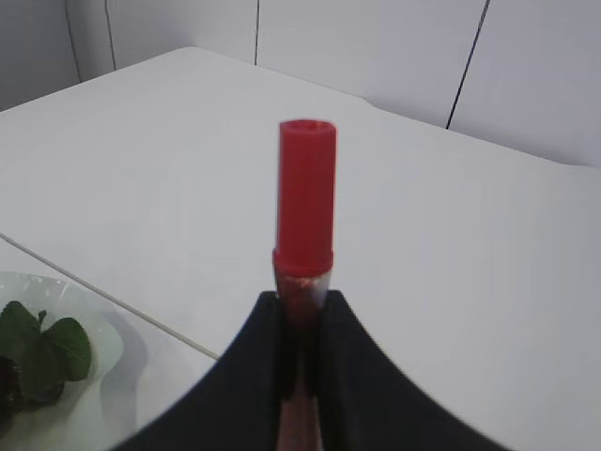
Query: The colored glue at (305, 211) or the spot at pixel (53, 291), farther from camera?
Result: the spot at pixel (53, 291)
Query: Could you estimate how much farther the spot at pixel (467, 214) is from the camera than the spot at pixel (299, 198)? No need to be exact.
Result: 19 in more distance.
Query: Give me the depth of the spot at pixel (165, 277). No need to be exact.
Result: Looks like 18 in.
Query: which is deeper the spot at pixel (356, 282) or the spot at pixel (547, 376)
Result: I'd go with the spot at pixel (356, 282).
